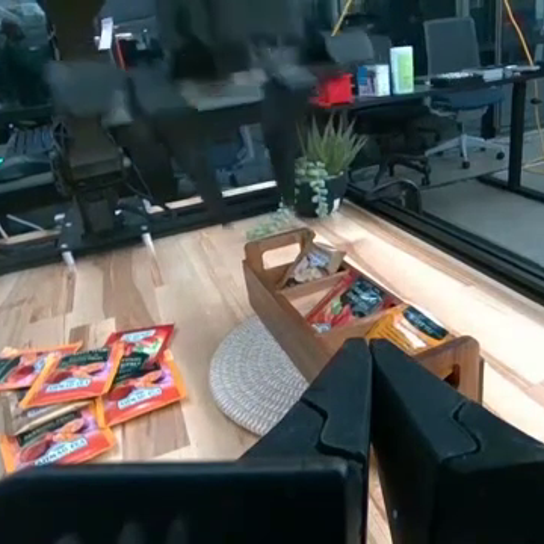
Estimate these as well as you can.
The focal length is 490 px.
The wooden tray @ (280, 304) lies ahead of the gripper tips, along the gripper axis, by 25.8 cm.
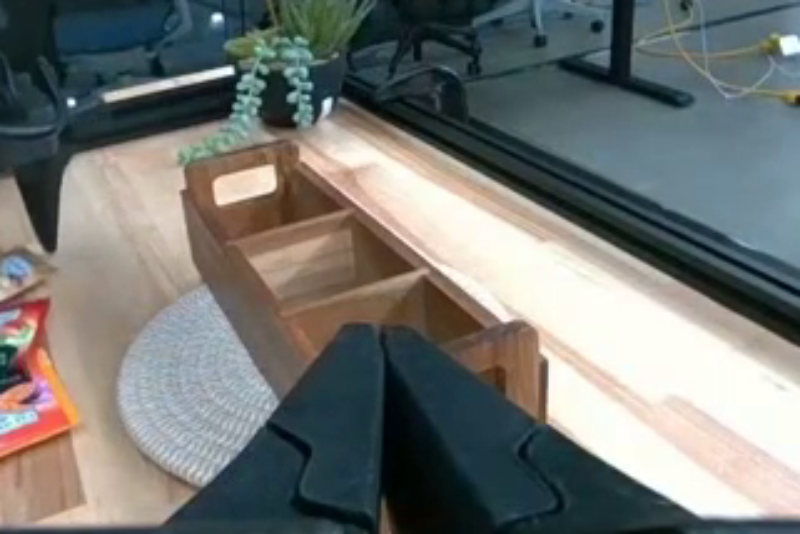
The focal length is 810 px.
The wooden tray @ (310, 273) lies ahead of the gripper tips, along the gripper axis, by 28.4 cm.
